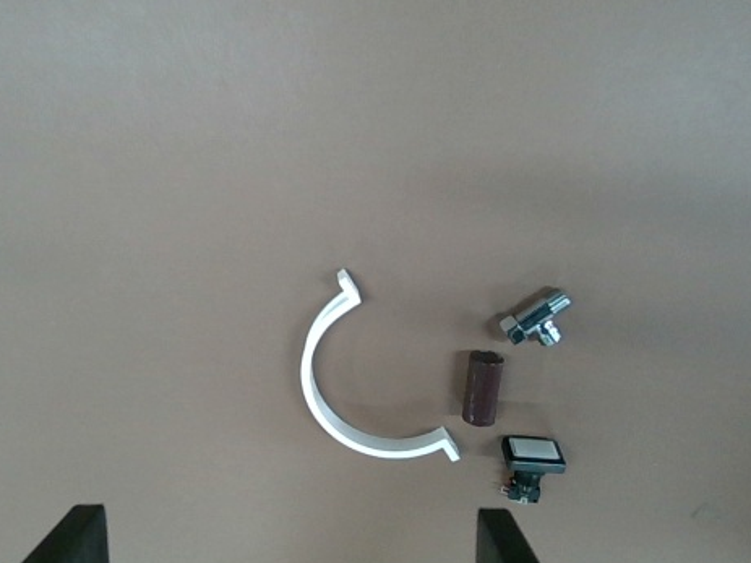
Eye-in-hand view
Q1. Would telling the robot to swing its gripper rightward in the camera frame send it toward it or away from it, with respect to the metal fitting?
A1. Toward it.

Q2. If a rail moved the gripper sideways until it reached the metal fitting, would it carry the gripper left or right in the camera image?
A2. Right.

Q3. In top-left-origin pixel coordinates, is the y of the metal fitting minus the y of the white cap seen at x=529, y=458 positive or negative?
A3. Negative.

